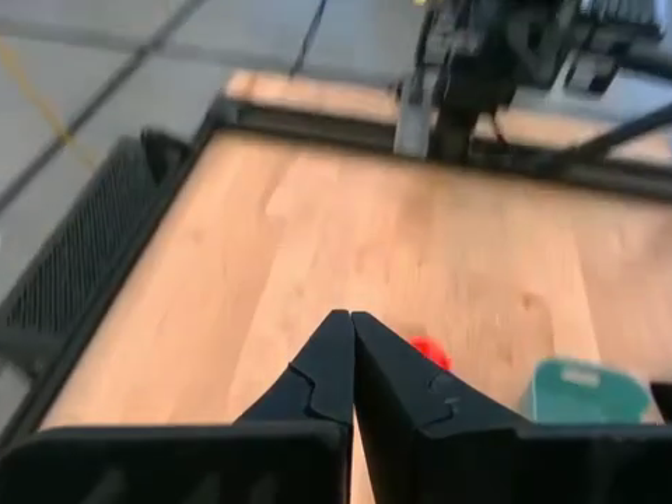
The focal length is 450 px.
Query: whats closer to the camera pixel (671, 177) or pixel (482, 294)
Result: That would be pixel (482, 294).
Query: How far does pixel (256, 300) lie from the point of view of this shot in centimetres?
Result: It's about 51.6 centimetres away.
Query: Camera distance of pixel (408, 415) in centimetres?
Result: Approximately 6.3 centimetres.
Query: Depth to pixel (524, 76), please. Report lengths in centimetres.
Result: Its depth is about 41.7 centimetres.
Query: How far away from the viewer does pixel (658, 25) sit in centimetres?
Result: It's about 41.5 centimetres away.
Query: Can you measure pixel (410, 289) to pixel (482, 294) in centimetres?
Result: roughly 8.5 centimetres
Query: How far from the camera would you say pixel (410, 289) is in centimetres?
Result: It's about 54.0 centimetres away.
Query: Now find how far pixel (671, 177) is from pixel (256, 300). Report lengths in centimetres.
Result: Close to 63.0 centimetres.
